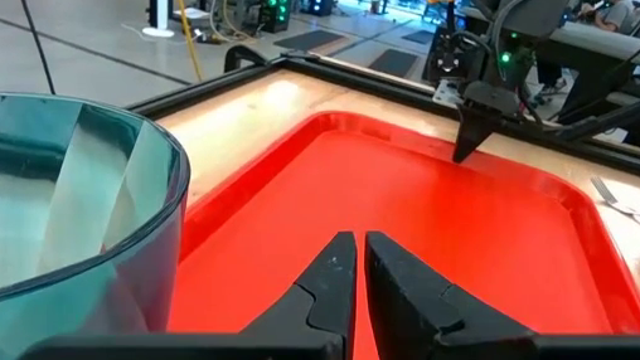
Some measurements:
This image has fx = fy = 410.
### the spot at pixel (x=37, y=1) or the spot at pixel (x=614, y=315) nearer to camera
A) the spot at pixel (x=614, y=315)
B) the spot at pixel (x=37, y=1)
A

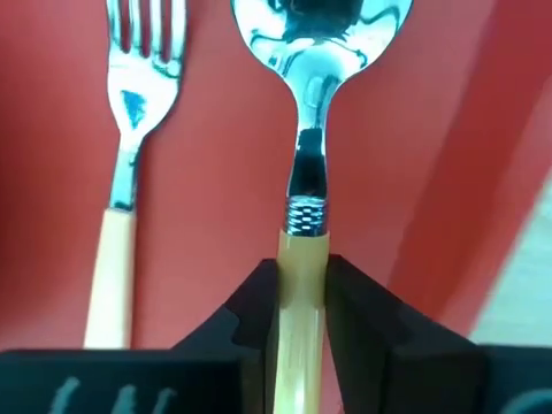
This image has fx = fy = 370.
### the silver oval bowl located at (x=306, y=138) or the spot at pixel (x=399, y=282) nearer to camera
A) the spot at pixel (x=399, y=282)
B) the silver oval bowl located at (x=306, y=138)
B

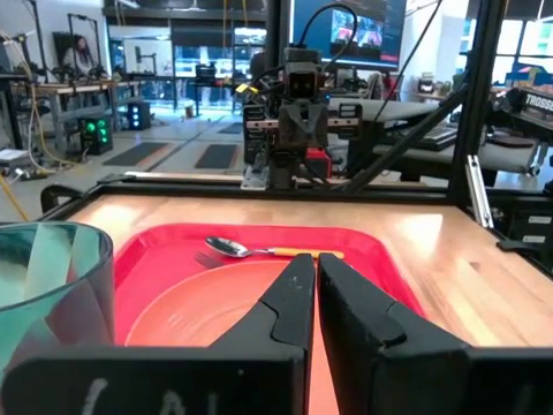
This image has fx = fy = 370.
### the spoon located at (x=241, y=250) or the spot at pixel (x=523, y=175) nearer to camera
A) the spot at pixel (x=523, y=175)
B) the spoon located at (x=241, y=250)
B

